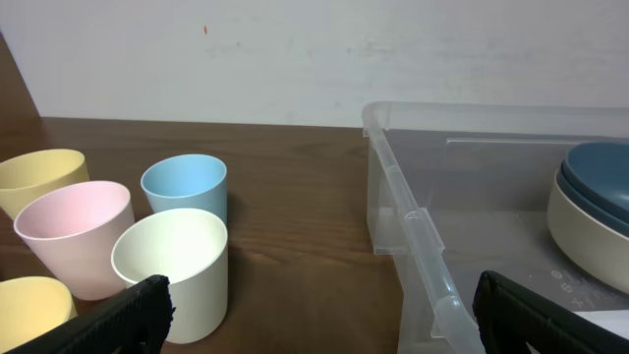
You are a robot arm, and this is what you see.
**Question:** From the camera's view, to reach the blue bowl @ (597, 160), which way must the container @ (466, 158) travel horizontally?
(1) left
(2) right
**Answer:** 2

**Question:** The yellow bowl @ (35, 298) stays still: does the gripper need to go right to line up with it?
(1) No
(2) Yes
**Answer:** 1

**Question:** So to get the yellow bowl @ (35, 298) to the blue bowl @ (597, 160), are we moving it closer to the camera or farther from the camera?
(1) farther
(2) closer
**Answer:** 1

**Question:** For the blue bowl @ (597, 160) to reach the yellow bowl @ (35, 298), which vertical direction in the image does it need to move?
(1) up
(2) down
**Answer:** 2

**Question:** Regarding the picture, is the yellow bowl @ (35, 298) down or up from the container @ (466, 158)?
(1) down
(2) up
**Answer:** 1

